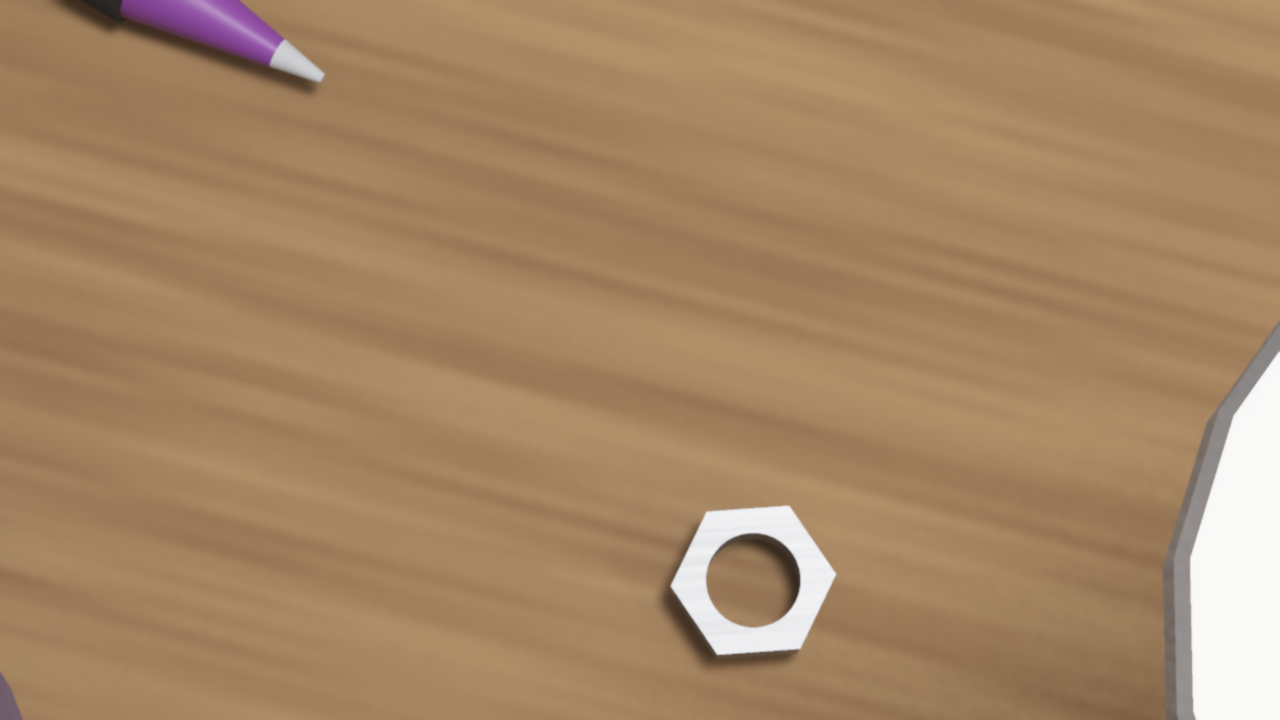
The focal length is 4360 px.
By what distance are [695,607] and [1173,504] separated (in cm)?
6.8

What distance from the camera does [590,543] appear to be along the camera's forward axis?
598 mm

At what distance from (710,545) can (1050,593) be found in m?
0.048

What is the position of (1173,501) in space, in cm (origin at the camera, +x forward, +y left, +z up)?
(59.8, -7.3, -1.9)

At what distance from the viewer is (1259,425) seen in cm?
28.8

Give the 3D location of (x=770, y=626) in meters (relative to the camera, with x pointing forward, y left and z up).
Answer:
(0.586, -0.018, -0.036)

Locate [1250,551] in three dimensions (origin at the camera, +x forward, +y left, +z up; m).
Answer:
(0.287, -0.040, -0.013)

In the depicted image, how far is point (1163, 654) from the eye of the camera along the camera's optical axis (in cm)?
59.5

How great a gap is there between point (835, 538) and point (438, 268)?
66mm

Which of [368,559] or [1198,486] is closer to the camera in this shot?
[1198,486]

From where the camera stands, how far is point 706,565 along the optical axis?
58.7 centimetres

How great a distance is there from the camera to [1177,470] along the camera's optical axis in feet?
1.965

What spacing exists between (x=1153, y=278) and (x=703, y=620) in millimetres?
80

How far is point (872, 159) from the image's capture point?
0.605 metres

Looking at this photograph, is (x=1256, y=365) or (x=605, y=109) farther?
(x=605, y=109)

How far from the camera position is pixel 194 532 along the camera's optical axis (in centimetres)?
59.8

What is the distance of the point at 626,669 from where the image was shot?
0.595m

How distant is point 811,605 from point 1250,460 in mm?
300

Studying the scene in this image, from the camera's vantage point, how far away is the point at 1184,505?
11.49 inches

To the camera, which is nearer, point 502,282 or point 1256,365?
point 1256,365

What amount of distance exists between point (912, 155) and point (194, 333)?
10.2cm
